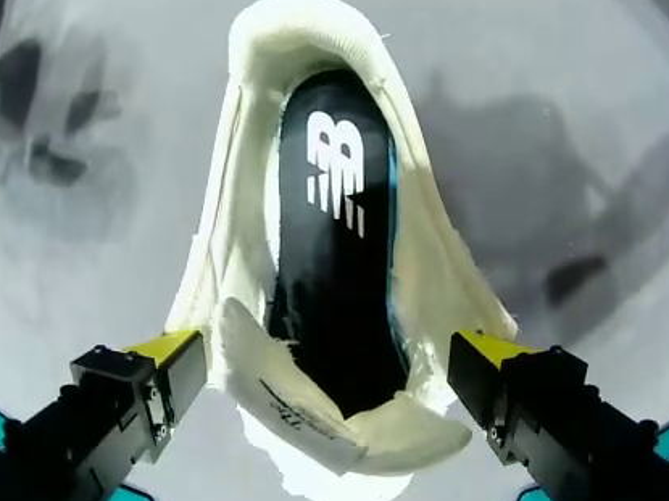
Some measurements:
pixel 182,266 depth estimate - 21.0 centimetres.
pixel 239,89 camera depth - 11.5 centimetres.
deeper object, pixel 516,120 vs pixel 192,285 - Pixel 516,120.
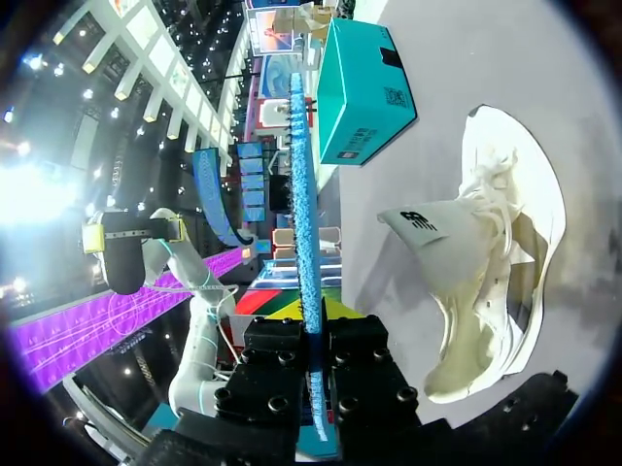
pixel 284,365 depth estimate - 6.0 centimetres.
pixel 167,98 camera depth - 453.3 centimetres.
deeper object, pixel 474,122 vs pixel 197,118 - Pixel 197,118.
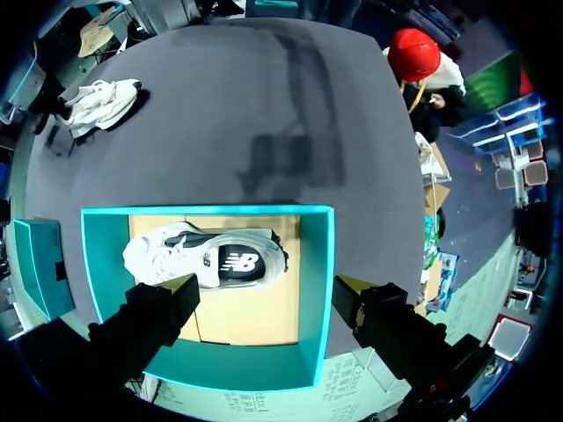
pixel 371,162 depth estimate - 35.6 centimetres.
pixel 216,249 camera depth - 23.7 centimetres.
deeper object, pixel 329,231 vs pixel 229,245 - Pixel 229,245.
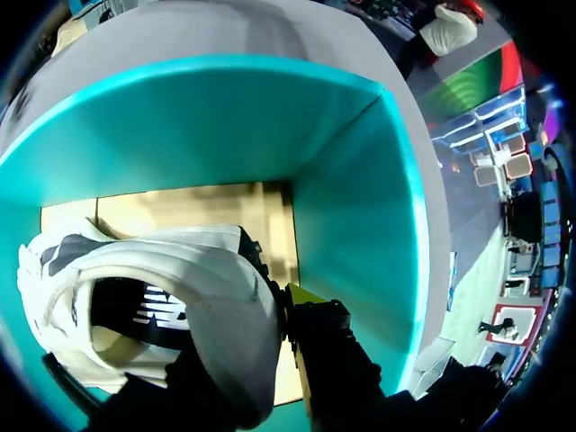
pixel 210,121 depth estimate - 7.5 centimetres.
pixel 218,123 camera depth - 7.8 centimetres.
deeper object, pixel 188,112 vs pixel 345,126 - Pixel 345,126.
